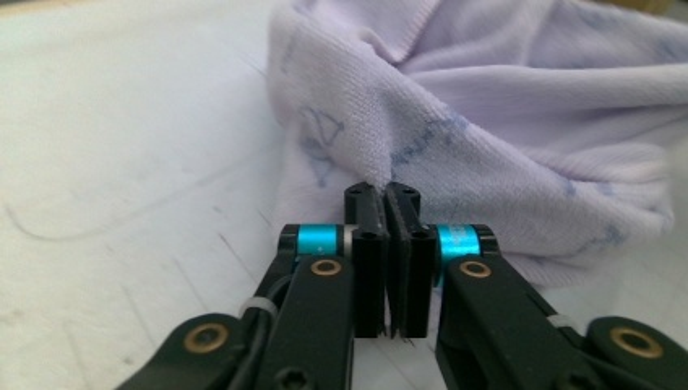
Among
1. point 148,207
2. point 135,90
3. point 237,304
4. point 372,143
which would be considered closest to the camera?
point 372,143

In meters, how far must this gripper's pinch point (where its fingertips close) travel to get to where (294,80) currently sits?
0.056

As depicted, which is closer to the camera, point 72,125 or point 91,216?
point 91,216

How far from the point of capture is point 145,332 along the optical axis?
0.122 meters

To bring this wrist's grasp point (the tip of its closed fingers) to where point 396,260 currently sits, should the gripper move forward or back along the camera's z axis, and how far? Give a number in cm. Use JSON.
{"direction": "back", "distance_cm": 3.1}

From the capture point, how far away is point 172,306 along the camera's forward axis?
0.422 ft

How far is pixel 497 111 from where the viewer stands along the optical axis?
0.474 ft

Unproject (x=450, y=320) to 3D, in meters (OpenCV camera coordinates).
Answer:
(0.021, 0.025, 0.070)

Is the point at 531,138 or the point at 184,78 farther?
the point at 184,78

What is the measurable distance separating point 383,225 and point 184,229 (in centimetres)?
10.2

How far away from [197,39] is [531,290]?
0.885 feet

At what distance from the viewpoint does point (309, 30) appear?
0.112m

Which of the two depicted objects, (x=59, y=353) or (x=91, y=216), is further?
(x=91, y=216)

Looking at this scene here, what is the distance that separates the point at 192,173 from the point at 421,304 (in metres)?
0.134

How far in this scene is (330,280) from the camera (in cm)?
6.7

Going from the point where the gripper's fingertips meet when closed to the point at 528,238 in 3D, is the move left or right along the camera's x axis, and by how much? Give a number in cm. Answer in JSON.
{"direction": "right", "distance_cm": 4.9}

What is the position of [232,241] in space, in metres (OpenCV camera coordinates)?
(-0.047, 0.019, 0.149)

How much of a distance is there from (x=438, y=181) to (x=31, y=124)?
0.687 ft

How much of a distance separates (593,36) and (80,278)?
9.32 inches

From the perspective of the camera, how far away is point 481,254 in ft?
0.253

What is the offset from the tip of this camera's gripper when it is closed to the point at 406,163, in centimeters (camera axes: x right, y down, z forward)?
(1.1, -1.8, 0.2)

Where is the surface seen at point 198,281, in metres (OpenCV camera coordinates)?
(-0.056, 0.034, 0.136)

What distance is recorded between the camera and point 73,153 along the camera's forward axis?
0.567ft

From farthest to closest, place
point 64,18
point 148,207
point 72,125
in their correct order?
point 64,18, point 72,125, point 148,207

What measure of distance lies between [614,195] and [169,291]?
6.09 inches

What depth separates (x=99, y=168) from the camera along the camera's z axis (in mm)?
168

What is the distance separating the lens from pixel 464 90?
148 mm
